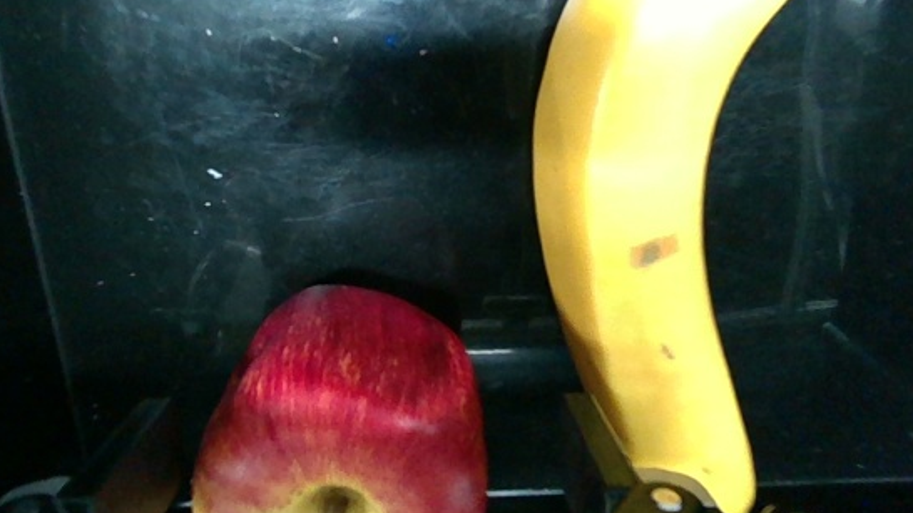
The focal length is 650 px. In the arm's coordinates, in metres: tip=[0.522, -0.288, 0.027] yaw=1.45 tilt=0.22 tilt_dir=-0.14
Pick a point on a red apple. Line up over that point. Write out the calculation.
Red apple: at (338, 443)
Going straight down, the gripper lands at: (372, 410)
Offset right in the image ≈ -0.006 m
Offset up in the image ≈ 0.013 m (as if seen from straight overhead; perspective puts the point's pixel below the landing spot)
Image right, in the arm's axes = (cos(yaw), sin(yaw)) = (cos(1.45), sin(1.45)) = (0.121, 0.993)
Image up, in the arm's axes = (-sin(yaw), cos(yaw)) = (-0.993, 0.121)
Move = offset right * image right + offset up * image up = -0.006 * (0.121, 0.993) + 0.013 * (-0.993, 0.121) = (-0.014, -0.004) m
Target = tip + move = (0.522, -0.288) + (-0.014, -0.004) = (0.508, -0.292) m
Length of the move = sqrt((-0.014)^2 + (-0.004)^2) = 0.015 m
Lined up before moving (within 0.02 m)? 0.015 < 0.02, so yes
